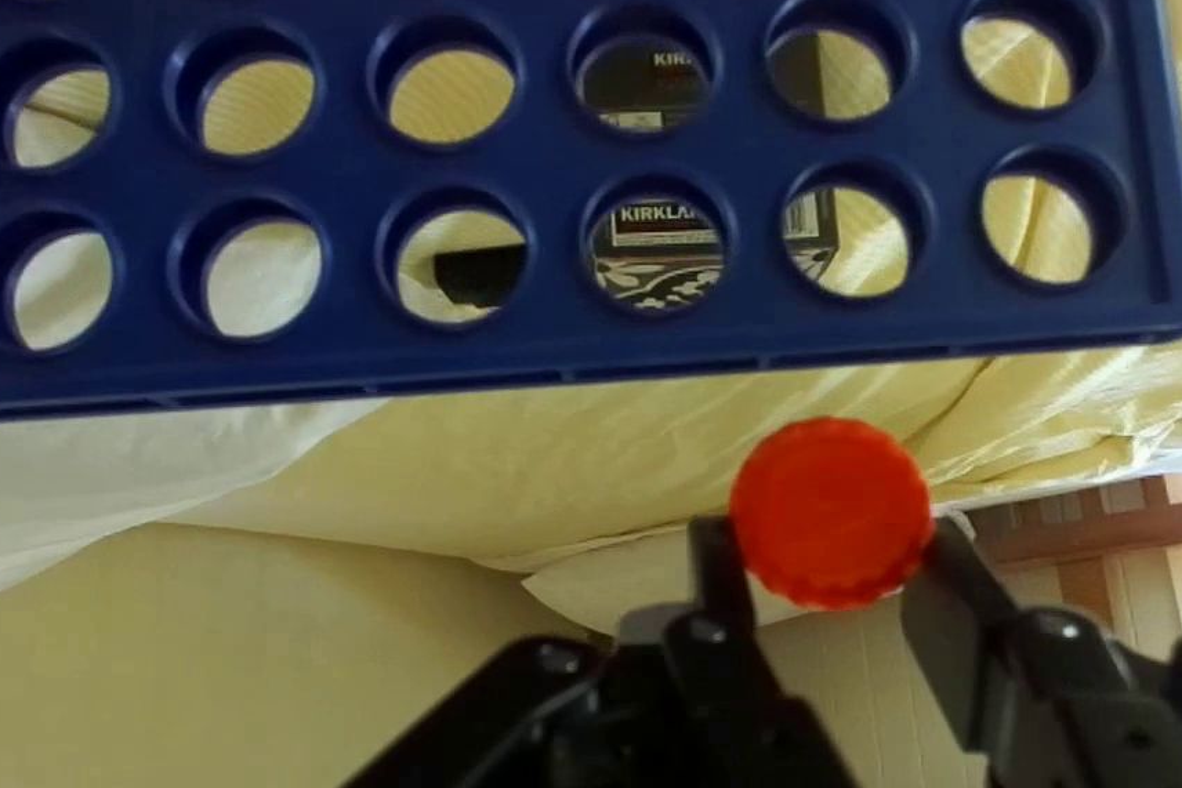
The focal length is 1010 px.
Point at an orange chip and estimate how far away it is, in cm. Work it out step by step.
Pixel: (829, 498)
Opposite edges: (738, 543), (924, 484)
Span in pixels = √((924 − 738)² + (543 − 484)²) = 195 px
Actual span ≈ 3.0 cm
Depth = focal length × actual span ÷ span in pixels = 1010 × 3.0 ÷ 195 = 15.5 cm
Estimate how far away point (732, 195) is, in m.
0.178
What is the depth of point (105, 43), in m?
0.180
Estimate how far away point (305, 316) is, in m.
0.176
